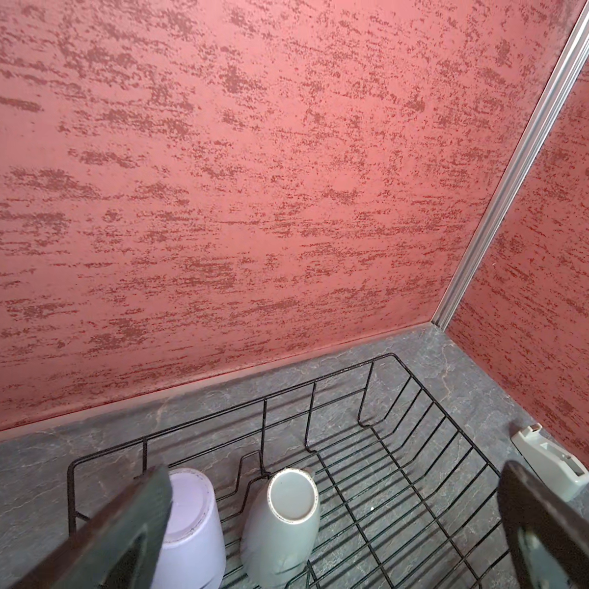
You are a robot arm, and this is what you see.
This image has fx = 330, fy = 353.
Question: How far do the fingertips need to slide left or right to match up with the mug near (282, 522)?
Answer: Left: 4.8 cm.

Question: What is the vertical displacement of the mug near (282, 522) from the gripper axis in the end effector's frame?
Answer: Down: 23.4 cm.

